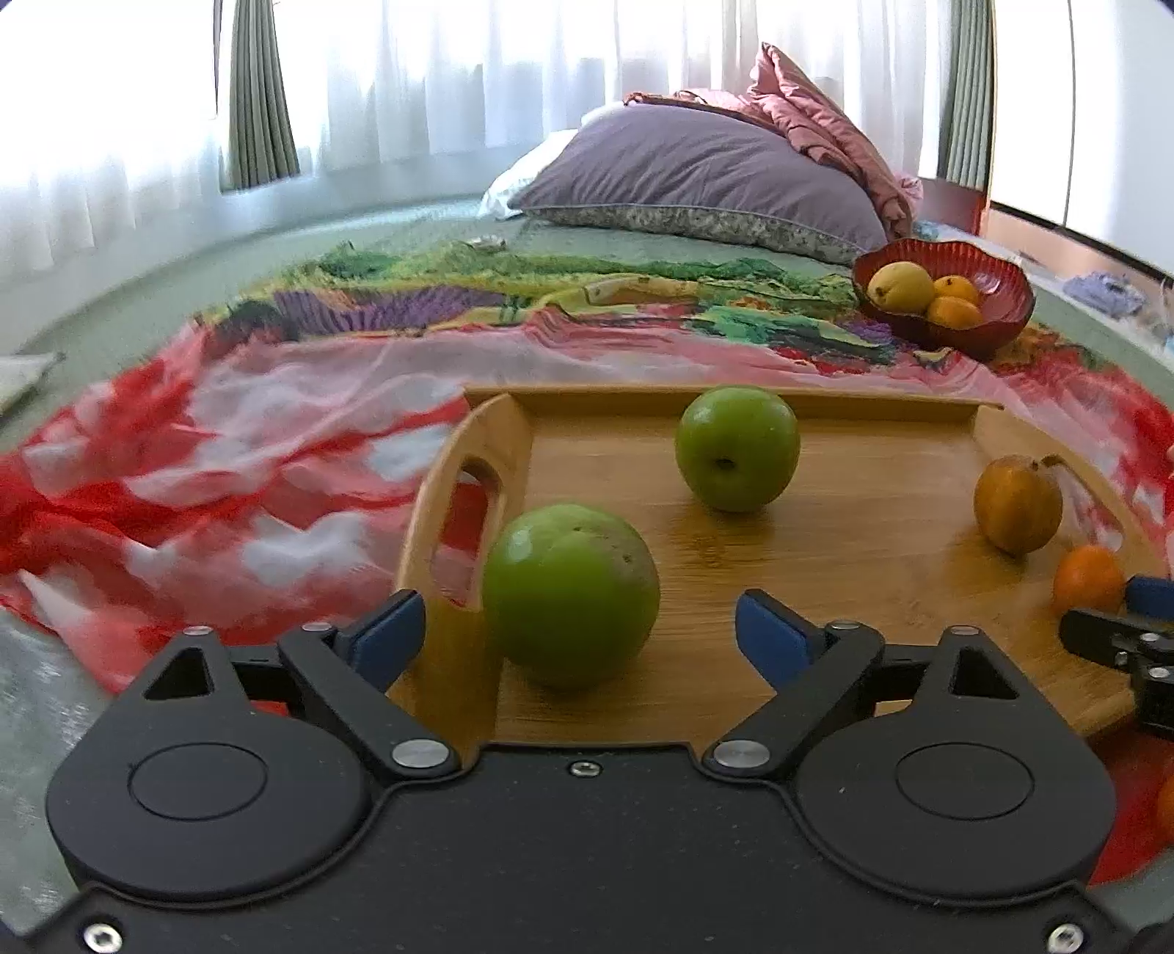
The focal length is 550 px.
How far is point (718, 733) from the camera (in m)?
0.159
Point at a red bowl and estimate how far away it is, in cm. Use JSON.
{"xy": [1009, 299], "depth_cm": 44.7}
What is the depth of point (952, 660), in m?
0.073
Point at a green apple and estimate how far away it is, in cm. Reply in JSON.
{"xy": [735, 435], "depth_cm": 22.2}
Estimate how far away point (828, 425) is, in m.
0.316
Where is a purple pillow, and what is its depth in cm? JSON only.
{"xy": [670, 170], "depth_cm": 83.3}
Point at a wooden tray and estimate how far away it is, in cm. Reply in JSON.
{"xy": [874, 538], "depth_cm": 23.1}
